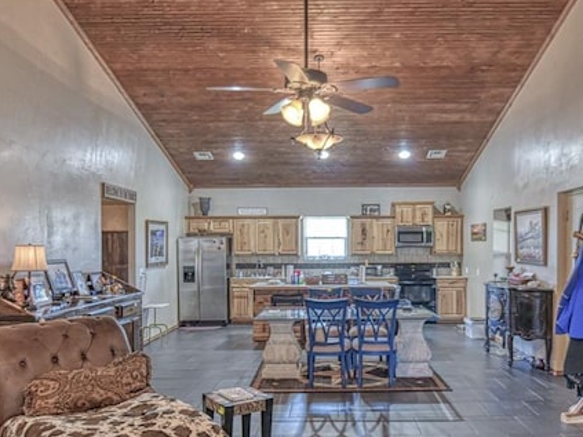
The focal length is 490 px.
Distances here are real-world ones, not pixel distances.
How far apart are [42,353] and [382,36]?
4979 mm

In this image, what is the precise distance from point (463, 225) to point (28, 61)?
772cm

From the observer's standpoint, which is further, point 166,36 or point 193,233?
point 193,233

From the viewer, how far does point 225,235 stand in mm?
9777

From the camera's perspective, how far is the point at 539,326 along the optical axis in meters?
5.60

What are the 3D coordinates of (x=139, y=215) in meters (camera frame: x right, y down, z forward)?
(-2.36, -0.03, 7.89)

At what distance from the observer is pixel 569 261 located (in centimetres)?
546

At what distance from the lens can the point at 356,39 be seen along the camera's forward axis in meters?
6.11

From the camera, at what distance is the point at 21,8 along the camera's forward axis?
5.10m

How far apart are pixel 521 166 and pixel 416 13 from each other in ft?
8.41

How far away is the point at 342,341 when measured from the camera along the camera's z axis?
16.3ft

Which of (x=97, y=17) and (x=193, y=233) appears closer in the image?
(x=97, y=17)

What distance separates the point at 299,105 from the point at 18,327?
2.65m

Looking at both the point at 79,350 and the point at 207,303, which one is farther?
the point at 207,303

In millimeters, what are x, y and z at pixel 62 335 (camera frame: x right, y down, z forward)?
(-1550, 803, 3415)

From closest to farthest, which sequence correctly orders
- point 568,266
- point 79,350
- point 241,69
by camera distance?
point 79,350 < point 568,266 < point 241,69

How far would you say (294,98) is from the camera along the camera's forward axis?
4.19 meters

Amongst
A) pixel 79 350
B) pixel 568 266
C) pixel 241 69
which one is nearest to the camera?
pixel 79 350

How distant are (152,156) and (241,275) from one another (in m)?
3.07

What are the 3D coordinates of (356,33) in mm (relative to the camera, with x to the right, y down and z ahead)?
(795, -2224, 6027)

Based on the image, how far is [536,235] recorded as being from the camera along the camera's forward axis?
598cm

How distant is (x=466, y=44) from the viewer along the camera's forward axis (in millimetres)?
6117

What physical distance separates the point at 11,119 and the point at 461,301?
771 cm
